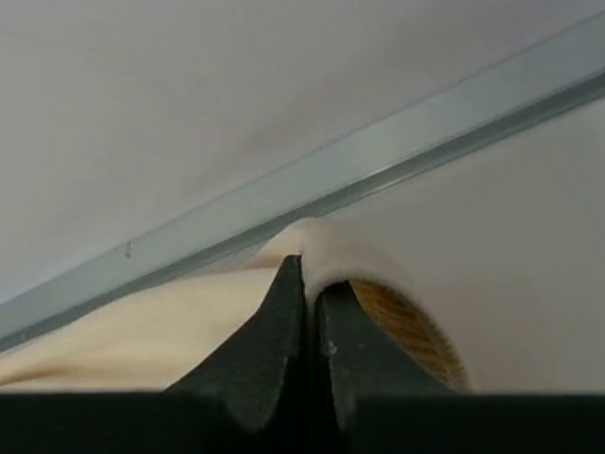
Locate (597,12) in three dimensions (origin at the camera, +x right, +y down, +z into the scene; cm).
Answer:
(10.6, -7.7, 22.7)

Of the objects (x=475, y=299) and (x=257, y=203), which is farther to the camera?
(x=257, y=203)

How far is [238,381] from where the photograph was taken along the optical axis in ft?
0.274

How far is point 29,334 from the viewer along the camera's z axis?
0.400 metres

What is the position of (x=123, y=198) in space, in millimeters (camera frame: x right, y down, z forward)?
(-83, -14, 307)

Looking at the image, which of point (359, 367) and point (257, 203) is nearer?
point (359, 367)

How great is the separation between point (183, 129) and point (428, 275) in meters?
0.108

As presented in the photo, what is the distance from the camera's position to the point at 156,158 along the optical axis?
10.72 inches

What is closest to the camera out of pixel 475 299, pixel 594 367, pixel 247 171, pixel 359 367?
pixel 359 367

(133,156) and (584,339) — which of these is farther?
(133,156)

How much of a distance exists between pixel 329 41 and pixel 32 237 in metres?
0.196

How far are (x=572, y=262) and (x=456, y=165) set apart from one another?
0.177 feet

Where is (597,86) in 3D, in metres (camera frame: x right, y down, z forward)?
(0.104, -0.049, 0.224)

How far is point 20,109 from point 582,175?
0.187 m

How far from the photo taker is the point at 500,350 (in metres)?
0.221

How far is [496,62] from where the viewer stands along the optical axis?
0.248 m

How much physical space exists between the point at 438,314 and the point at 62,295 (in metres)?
0.243

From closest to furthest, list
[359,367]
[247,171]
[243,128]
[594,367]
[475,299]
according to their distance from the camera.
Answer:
[359,367], [594,367], [475,299], [243,128], [247,171]

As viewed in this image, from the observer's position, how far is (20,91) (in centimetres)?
20.8

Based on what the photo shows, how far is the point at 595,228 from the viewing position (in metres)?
0.207

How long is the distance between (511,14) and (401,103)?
0.200 feet

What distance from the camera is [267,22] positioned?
0.198m

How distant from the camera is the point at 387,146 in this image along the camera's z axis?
10.70 inches
